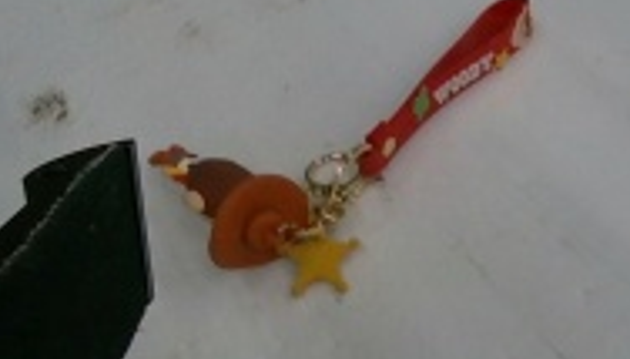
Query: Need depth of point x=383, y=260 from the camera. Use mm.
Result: 265 mm
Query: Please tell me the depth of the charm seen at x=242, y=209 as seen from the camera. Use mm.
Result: 252 mm
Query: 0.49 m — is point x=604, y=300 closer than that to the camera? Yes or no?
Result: yes
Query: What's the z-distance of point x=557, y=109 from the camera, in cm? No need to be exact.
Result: 29 cm
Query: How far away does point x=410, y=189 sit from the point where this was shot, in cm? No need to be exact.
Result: 28 cm
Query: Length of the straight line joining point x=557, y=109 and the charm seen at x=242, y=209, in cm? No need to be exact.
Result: 13 cm
